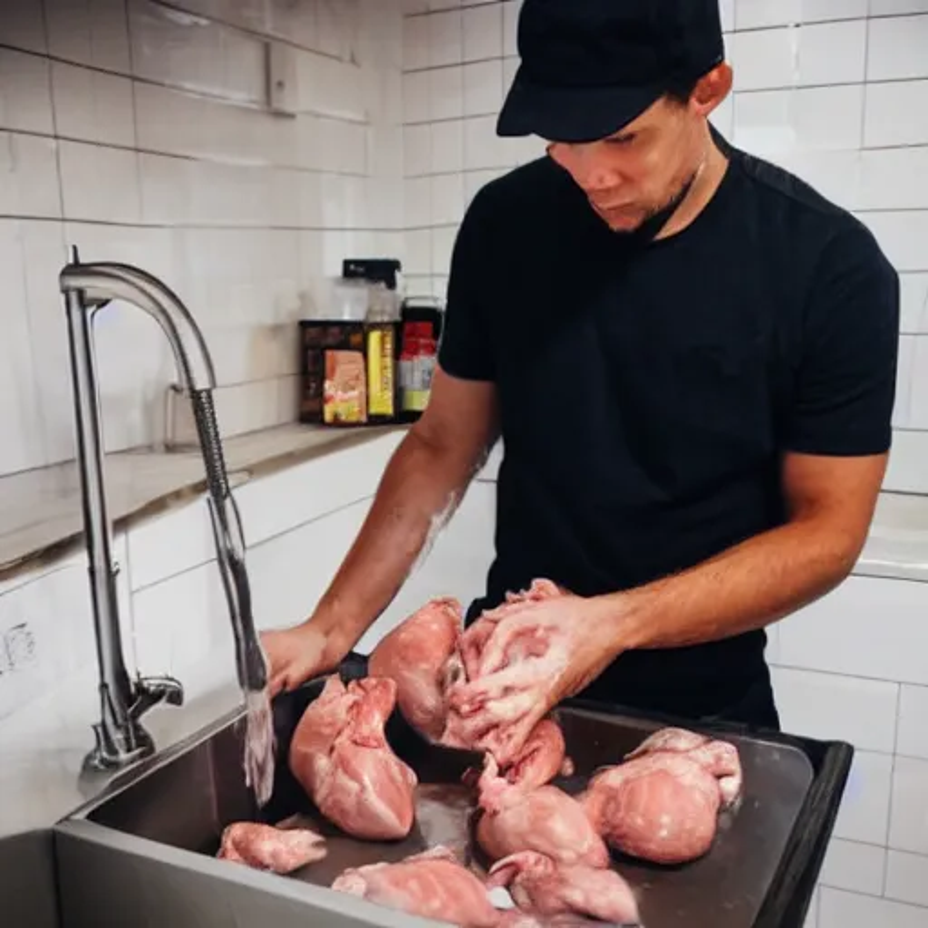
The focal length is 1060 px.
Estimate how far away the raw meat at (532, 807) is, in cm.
72.6
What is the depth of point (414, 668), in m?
0.917
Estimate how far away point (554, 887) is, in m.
0.672
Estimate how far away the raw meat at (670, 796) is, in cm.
74.7
